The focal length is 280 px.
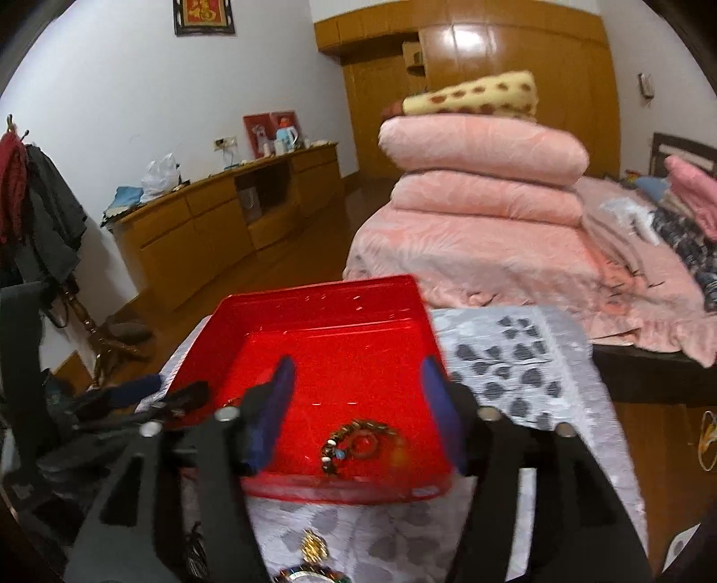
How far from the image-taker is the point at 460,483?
171 millimetres

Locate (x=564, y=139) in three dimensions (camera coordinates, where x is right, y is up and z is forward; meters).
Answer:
(0.594, 0.448, 0.535)

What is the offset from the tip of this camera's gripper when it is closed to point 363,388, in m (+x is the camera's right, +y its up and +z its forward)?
(0.003, -0.060, 0.143)

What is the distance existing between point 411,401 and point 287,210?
1994mm

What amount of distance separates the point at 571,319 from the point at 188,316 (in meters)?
1.66

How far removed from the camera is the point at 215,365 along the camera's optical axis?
0.29 metres

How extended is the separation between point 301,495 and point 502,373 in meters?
0.22

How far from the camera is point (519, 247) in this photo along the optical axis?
0.61 m

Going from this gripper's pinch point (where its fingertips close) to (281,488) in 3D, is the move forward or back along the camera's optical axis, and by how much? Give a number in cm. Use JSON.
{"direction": "forward", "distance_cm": 2.0}

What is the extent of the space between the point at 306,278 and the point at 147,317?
115.1cm

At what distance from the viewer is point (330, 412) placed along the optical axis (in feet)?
0.83

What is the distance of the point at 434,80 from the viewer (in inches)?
89.77

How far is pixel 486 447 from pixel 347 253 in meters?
1.70

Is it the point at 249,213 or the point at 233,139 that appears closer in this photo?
the point at 249,213

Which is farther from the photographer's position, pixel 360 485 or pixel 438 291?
pixel 438 291

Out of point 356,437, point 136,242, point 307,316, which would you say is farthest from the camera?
point 136,242

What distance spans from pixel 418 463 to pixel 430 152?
774 mm

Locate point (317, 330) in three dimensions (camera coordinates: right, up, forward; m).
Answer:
(-0.056, -0.048, 0.358)

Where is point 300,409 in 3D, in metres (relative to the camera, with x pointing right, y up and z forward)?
(-0.060, -0.116, 0.258)

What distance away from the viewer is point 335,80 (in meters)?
2.94

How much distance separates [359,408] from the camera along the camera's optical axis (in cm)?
25.2

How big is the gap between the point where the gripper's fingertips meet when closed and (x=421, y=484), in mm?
89

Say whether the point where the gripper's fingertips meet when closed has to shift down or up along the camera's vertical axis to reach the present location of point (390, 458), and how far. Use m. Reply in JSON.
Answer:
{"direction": "down", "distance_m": 0.101}

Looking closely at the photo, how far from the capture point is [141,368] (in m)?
1.05

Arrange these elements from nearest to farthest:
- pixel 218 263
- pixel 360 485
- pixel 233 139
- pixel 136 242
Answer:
pixel 360 485
pixel 136 242
pixel 218 263
pixel 233 139

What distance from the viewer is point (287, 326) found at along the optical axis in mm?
358
